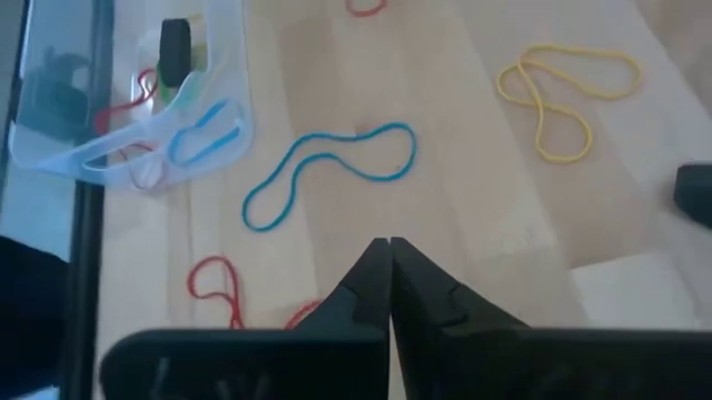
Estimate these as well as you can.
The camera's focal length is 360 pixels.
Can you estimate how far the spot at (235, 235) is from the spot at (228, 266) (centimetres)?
About 2.2 centimetres.
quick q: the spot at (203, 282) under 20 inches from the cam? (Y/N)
Y.
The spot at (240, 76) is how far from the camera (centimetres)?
About 30.0 centimetres.
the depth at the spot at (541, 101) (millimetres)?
About 218 millimetres.
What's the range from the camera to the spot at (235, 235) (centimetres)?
About 25.7 centimetres.
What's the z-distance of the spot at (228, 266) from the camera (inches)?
About 9.9 inches.
